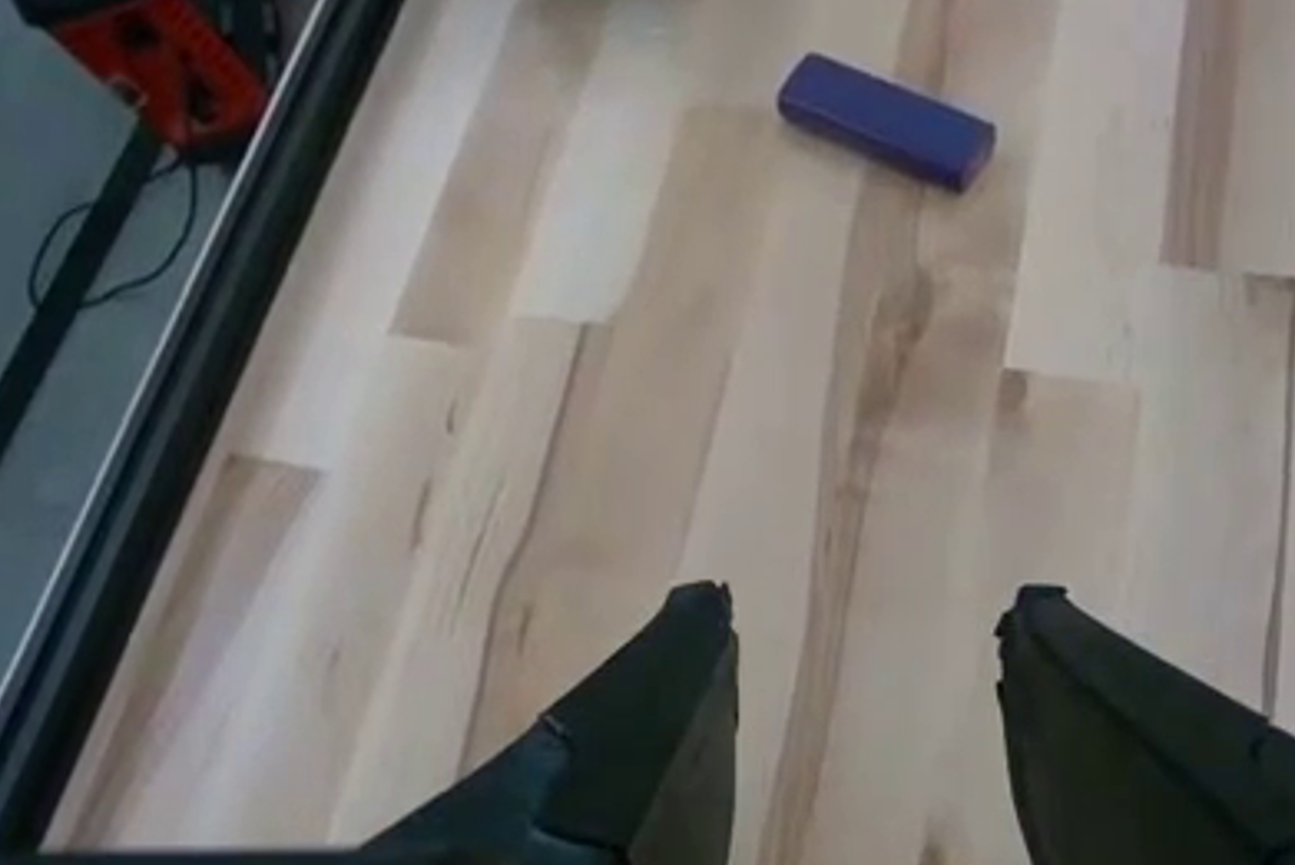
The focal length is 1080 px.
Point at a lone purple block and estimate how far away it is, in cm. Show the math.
Pixel: (885, 120)
Edge pixels: (786, 76), (986, 165)
Span in pixels = sqrt((986 - 786)**2 + (165 - 76)**2) = 219 px
Actual span ~ 8.0 cm
Distance from the camera = focal length * actual span / span in pixels = 1080 * 8.0 / 219 = 39.5 cm
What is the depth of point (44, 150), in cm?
167.7
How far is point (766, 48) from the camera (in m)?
0.412
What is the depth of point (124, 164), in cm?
163.2
